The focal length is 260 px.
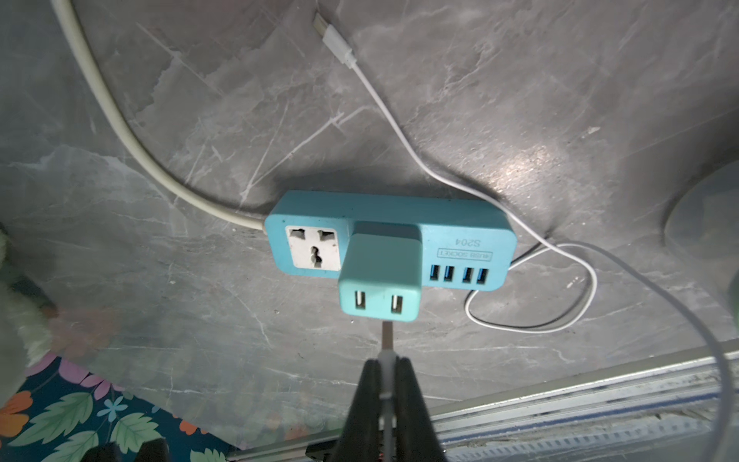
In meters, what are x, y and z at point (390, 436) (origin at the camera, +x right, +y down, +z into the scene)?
(0.002, 0.049, 0.064)

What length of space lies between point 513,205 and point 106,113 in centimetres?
27.5

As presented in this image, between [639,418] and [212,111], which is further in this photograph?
[639,418]

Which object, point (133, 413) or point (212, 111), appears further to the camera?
point (133, 413)

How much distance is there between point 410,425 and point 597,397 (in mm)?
330

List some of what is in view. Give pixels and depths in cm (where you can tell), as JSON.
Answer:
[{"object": "teal adapter", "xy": [380, 276], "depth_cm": 12.4}, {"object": "thin white cable", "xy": [413, 155]}]

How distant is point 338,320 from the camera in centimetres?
25.7

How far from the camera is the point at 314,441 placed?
417mm

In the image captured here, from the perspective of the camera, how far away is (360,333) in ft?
0.86

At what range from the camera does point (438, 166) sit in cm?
16.6

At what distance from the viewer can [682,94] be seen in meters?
0.13

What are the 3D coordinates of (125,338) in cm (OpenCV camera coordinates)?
(-31.9, 13.2, 32.2)

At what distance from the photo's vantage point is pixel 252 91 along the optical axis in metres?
0.15

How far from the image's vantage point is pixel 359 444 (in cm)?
6.1

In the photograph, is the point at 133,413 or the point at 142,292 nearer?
the point at 142,292

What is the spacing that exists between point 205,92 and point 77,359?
1.493 ft

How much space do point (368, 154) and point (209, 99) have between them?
0.10m

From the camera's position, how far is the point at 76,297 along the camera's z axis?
0.29 m
